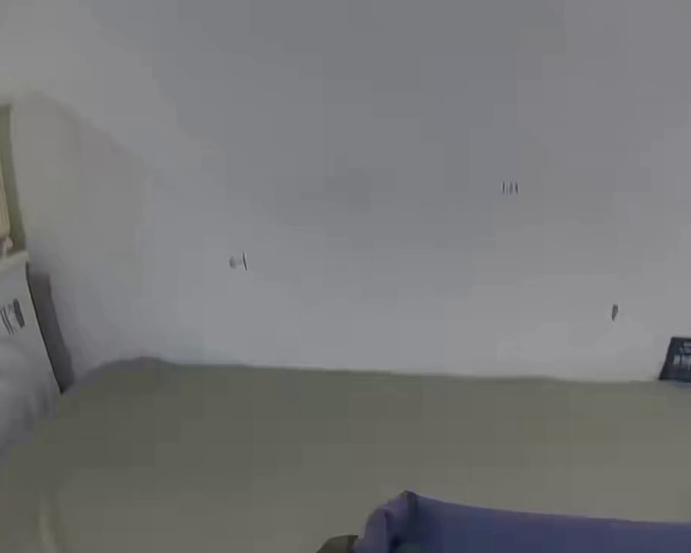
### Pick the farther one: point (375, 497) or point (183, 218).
Point (183, 218)

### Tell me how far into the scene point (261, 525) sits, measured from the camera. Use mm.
577 millimeters

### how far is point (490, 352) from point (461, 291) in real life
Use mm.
186 millimeters

